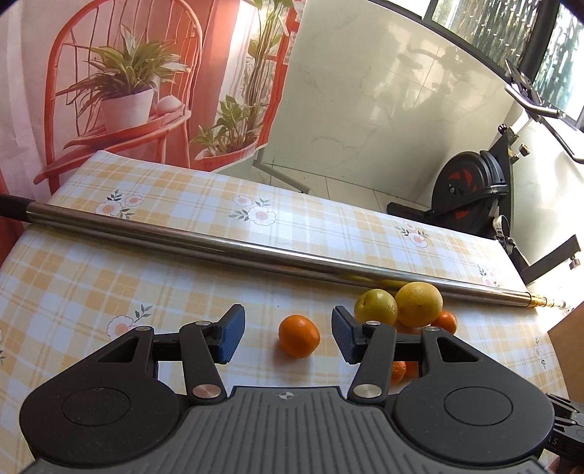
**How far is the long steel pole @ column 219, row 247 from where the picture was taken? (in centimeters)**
27.8

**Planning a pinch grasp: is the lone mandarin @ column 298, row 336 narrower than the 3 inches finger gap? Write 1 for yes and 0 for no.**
1

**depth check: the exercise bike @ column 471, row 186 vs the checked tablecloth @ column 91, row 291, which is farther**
exercise bike

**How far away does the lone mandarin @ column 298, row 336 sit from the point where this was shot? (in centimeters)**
22.6

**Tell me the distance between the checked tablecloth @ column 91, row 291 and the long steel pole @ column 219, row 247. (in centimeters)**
14.5

